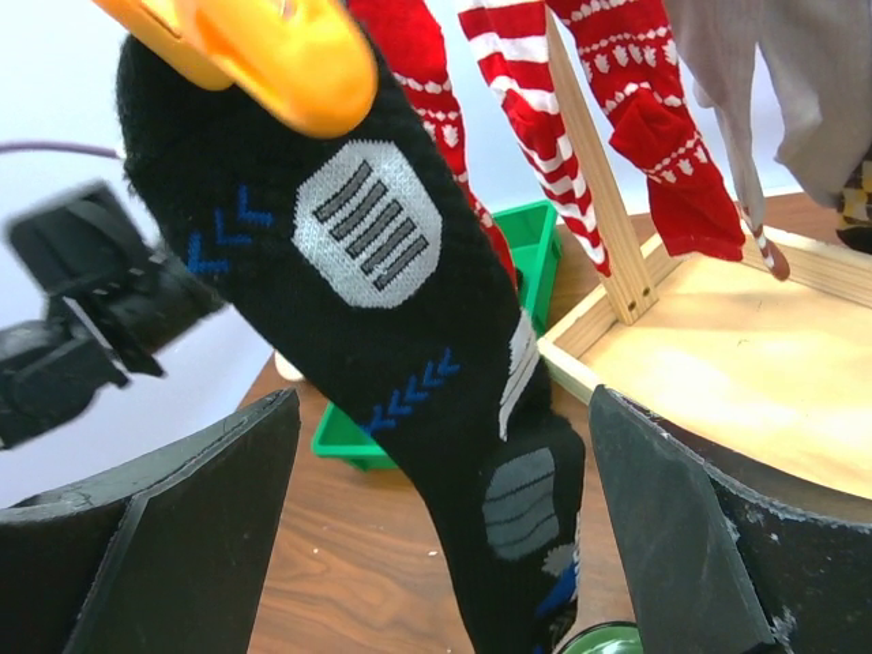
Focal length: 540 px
How far are the fingers' ends from the orange clip @ (304, 61)?
9.5 cm
State the distance between the gripper fingertips and the red-and-white striped sock @ (504, 30).
24.8 cm
right shift needed to reach the black sock @ (346, 245)?
no
